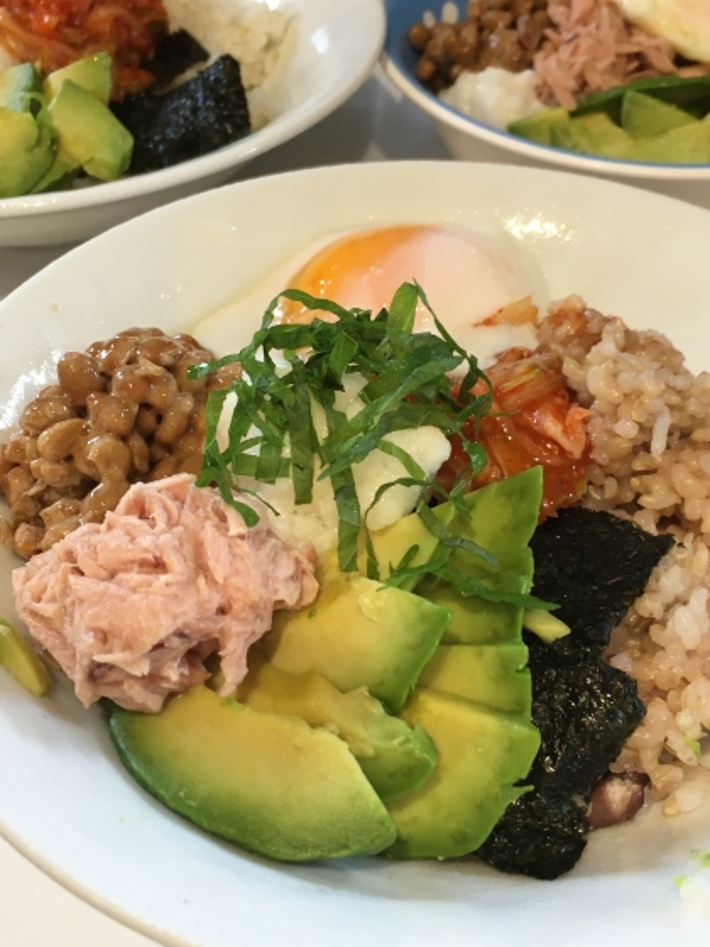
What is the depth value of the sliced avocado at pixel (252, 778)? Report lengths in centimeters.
28.4 cm.
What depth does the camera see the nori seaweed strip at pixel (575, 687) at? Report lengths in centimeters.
30.4 cm.
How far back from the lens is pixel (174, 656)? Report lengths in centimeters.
29.3 cm.
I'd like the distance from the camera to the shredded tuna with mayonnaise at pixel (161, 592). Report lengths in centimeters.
28.6 cm.
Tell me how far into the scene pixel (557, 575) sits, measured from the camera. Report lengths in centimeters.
31.6 cm.
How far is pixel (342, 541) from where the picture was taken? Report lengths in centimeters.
30.9 cm.
